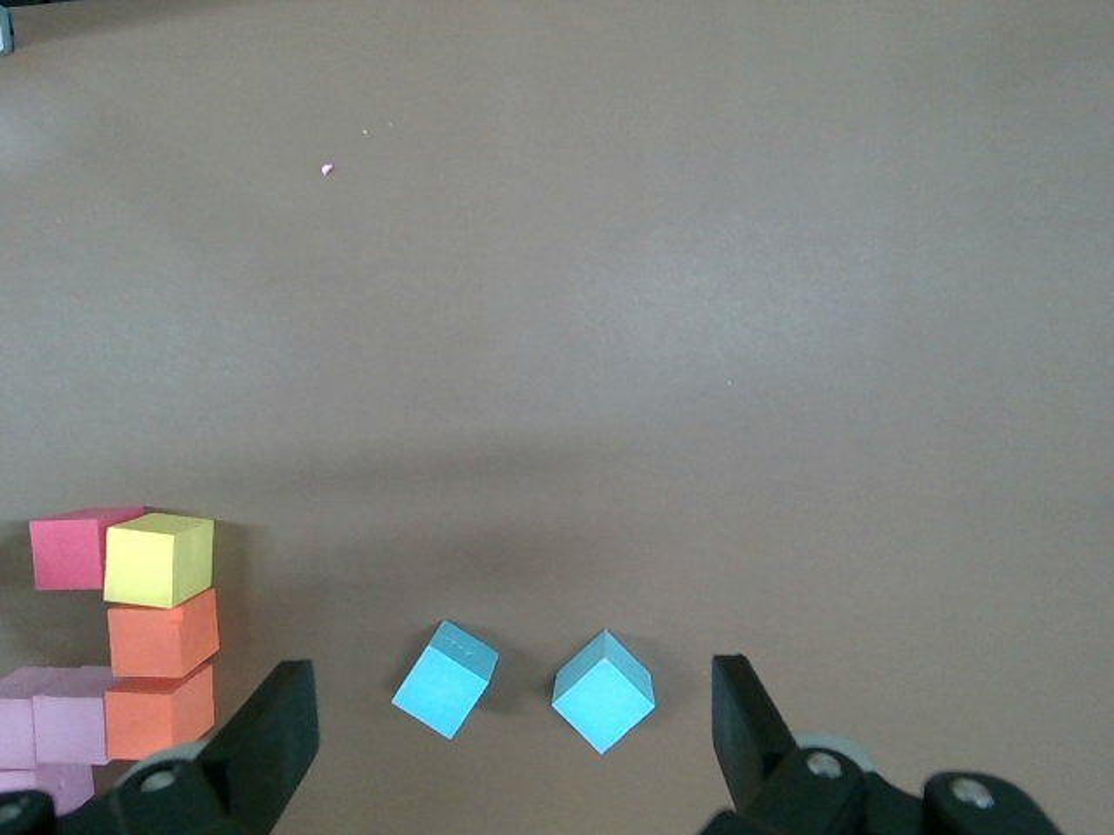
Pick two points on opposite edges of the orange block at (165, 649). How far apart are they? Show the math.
Actual span ≈ 6.0 cm
Opposite edges: (161, 608), (168, 678)
Apparent span = √((168 − 161)² + (678 − 608)²) = 70 px
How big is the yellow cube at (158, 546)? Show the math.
Actual span ≈ 8.2 cm
Opposite edges: (157, 606), (160, 513)
Apparent span = √((160 − 157)² + (606 − 513)²) = 93 px
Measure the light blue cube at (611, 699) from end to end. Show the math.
Actual span ≈ 7.5 cm
Opposite edges: (571, 660), (637, 725)
Apparent span = √((637 − 571)² + (725 − 660)²) = 93 px
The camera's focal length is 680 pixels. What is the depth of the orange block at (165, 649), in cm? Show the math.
Distance from the camera = focal length × actual span ÷ apparent span = 680 × 6.0 ÷ 70 = 58.3 cm
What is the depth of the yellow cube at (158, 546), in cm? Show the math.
Distance from the camera = focal length × actual span ÷ apparent span = 680 × 8.2 ÷ 93 = 60.0 cm
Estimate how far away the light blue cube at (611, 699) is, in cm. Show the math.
Distance from the camera = focal length × actual span ÷ apparent span = 680 × 7.5 ÷ 93 = 54.8 cm
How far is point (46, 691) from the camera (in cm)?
58.1
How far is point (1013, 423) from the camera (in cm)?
56.3
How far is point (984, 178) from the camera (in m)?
0.550
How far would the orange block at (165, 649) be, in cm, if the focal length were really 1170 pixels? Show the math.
Distance from the camera = focal length × actual span ÷ apparent span = 1170 × 6.0 ÷ 70 = 100.3 cm
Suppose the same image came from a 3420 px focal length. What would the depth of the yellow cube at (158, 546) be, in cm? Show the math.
Distance from the camera = focal length × actual span ÷ apparent span = 3420 × 8.2 ÷ 93 = 301.5 cm
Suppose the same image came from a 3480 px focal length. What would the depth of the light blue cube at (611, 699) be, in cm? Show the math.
Distance from the camera = focal length × actual span ÷ apparent span = 3480 × 7.5 ÷ 93 = 280.6 cm
